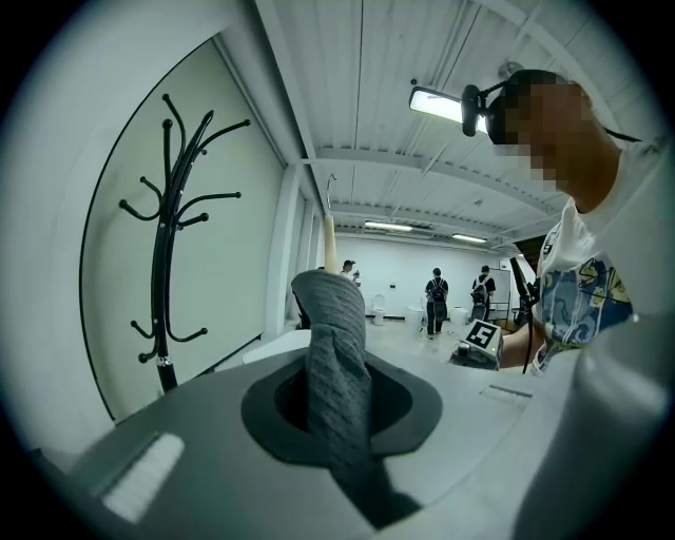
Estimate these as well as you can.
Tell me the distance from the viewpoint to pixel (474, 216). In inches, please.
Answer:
109.5 inches.
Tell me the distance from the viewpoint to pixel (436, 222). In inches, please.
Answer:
121.9 inches.
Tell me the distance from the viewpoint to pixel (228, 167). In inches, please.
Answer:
32.3 inches.
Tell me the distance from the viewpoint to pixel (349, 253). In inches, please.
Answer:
159.7 inches.
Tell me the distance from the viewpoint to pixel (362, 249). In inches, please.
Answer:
158.9 inches.
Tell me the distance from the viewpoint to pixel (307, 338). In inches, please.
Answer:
68.8 inches.
